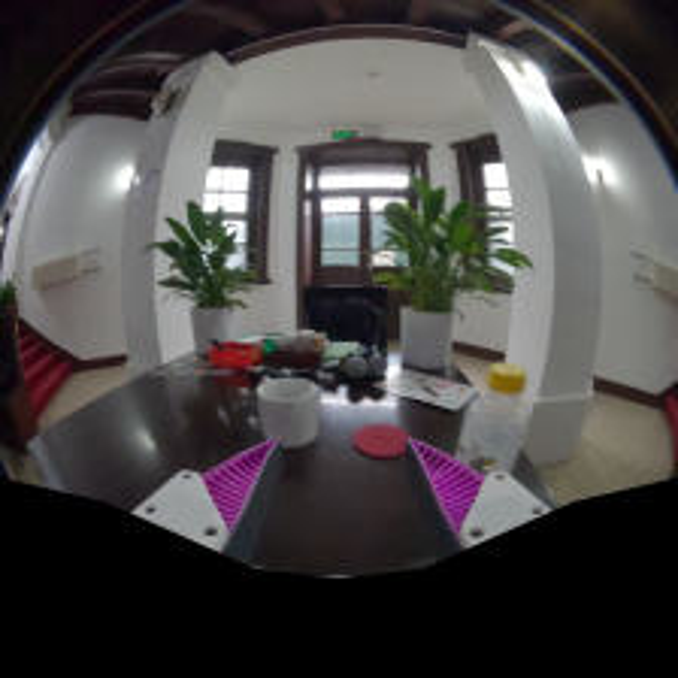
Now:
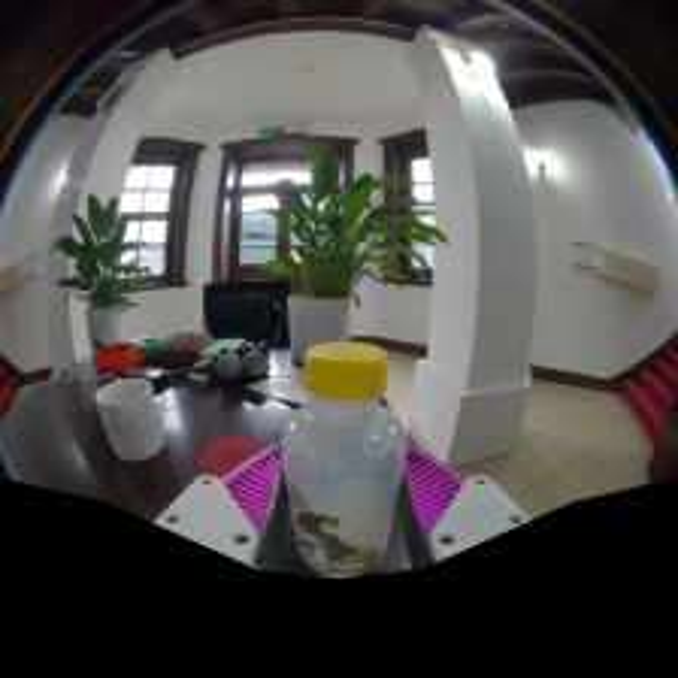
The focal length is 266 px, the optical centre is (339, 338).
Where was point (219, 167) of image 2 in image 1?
[296, 171]
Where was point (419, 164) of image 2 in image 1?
[490, 170]
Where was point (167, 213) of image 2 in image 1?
[246, 214]
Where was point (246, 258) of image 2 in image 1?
[328, 259]
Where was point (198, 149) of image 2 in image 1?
[271, 152]
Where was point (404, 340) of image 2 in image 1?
[484, 346]
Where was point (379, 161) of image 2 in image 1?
[453, 166]
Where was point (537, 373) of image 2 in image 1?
[598, 385]
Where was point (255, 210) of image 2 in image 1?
[335, 213]
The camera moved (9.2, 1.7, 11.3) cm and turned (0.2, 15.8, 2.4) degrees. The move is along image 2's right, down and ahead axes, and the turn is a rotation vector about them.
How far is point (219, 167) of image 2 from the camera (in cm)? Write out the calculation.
In image 1: (296, 171)
Lens distortion: too large to triangulate
Depth ≈ 279.1 cm
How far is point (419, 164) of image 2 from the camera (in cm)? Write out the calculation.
In image 1: (490, 170)
Lens distortion: too large to triangulate
Depth ≈ 287.5 cm
